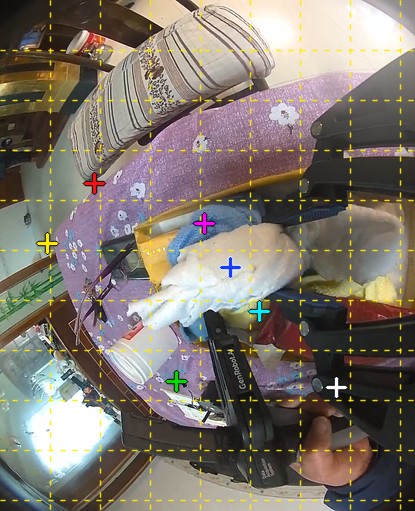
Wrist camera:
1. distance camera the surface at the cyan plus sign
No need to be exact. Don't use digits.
one hundred seventy-one millimetres
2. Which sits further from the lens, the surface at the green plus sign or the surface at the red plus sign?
the surface at the red plus sign
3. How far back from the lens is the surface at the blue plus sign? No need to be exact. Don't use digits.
one hundred two millimetres
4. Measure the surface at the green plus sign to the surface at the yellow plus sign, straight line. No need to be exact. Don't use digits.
three thousand five hundred twenty-six millimetres
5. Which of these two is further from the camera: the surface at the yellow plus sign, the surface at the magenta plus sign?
the surface at the yellow plus sign
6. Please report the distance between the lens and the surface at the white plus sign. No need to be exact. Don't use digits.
fifty-two millimetres
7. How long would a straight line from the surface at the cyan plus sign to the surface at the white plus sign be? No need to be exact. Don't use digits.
one hundred twenty millimetres
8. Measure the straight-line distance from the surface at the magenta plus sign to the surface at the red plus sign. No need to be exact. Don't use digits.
one thousand six hundred ninety-two millimetres
